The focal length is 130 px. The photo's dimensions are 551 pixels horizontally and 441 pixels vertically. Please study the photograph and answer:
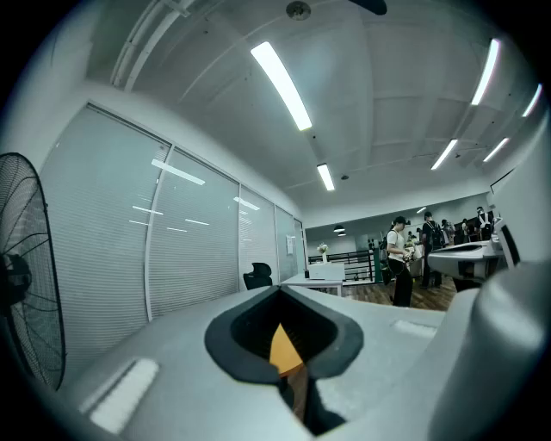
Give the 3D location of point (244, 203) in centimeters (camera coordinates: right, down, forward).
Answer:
(-51.3, -29.4, 195.1)

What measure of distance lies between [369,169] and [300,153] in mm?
2512

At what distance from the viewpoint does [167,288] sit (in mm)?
851

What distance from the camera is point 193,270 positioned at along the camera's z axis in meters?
1.102

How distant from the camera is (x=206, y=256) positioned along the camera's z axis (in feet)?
4.148

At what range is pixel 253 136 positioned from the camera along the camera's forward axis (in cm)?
227.8

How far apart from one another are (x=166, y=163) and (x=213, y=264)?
1.174 metres

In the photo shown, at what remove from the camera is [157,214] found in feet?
2.958

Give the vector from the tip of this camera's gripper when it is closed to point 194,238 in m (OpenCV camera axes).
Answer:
(-0.849, 0.101, 1.072)

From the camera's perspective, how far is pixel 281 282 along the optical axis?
2.465 meters

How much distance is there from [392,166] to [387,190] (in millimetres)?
842

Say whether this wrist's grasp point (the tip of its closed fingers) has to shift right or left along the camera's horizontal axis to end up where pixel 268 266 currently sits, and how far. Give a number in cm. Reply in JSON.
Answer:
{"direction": "left", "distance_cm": 11.9}

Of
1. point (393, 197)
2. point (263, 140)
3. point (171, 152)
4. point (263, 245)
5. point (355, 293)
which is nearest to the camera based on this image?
point (171, 152)

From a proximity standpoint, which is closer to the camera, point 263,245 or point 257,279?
point 257,279

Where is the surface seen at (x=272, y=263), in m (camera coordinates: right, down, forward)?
(-0.092, 0.755, 2.323)

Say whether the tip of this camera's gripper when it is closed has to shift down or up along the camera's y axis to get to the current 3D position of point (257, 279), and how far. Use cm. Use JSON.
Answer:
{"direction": "down", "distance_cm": 59.6}

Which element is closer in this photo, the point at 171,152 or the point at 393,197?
the point at 171,152

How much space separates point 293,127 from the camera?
2.199 meters

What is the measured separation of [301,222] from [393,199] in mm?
3022

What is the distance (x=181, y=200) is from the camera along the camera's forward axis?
1.115m

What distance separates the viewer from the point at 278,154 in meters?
2.837

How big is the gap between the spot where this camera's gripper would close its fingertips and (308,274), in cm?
236.8

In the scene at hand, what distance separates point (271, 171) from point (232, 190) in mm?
1442

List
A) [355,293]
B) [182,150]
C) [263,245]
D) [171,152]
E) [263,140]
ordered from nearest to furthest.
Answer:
[171,152]
[182,150]
[263,245]
[263,140]
[355,293]

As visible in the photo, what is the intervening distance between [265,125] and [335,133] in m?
1.521

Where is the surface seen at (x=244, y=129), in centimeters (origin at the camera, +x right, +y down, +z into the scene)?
(-60.3, -173.0, 207.7)

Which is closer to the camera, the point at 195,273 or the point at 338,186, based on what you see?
the point at 195,273
